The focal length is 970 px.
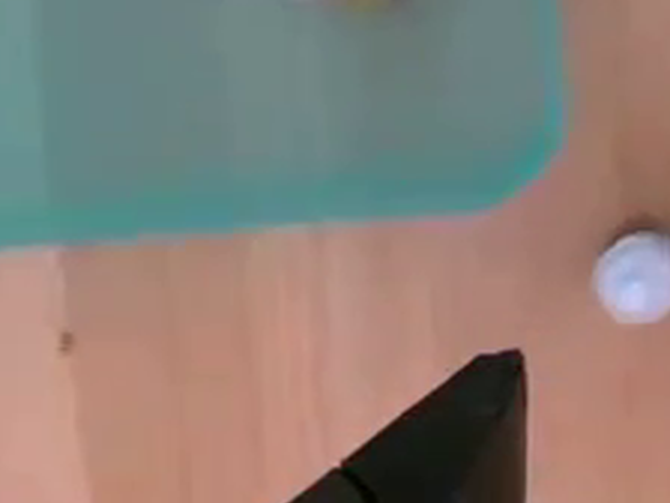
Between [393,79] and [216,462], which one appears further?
[216,462]

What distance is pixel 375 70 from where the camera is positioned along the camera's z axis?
9.23 inches

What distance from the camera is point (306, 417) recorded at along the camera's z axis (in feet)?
0.825

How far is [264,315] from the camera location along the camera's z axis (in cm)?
25.2

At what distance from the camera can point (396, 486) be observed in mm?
73

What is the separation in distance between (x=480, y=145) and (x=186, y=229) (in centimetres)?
7.6

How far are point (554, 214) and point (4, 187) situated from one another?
0.139 meters

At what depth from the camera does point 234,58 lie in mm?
245

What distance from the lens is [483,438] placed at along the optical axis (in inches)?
3.16

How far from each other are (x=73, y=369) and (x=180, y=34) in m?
0.089

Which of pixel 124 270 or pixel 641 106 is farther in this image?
pixel 124 270

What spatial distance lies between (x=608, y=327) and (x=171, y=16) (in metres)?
0.130

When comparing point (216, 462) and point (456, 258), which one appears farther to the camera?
point (216, 462)

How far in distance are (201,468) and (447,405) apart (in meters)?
0.183

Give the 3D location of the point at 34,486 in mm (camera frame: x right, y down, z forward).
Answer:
(-74, 60, 278)

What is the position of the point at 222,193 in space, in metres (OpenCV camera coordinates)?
(-0.026, -0.015, 0.251)

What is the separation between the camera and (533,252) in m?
0.228

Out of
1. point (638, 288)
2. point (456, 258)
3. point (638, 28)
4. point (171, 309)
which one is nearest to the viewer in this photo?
point (638, 288)

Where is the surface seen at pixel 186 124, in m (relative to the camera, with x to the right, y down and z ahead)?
(-0.034, -0.031, 0.251)

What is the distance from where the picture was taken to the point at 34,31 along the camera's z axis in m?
0.261

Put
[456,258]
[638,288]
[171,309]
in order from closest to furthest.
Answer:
[638,288] → [456,258] → [171,309]

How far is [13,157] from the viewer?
26.7cm
